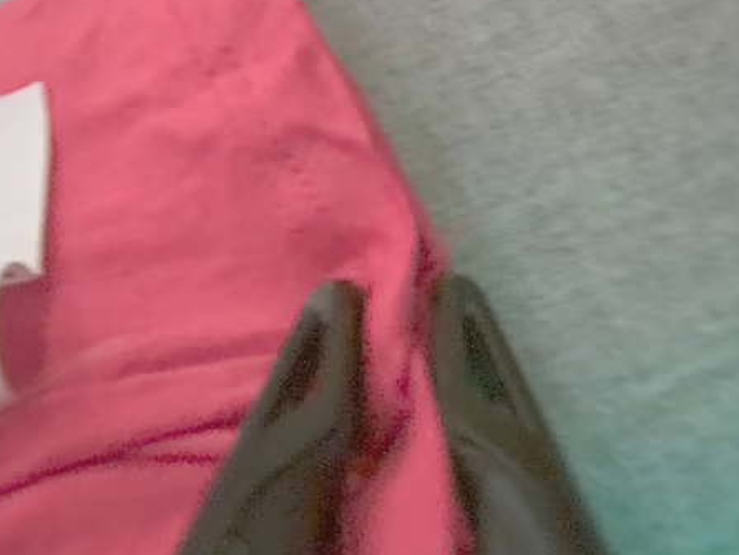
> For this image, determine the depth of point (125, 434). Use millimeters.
100
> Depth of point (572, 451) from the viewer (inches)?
3.4
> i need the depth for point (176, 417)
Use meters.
0.099
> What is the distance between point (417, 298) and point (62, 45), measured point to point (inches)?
3.4
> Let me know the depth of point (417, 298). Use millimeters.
100
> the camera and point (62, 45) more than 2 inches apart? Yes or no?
Yes
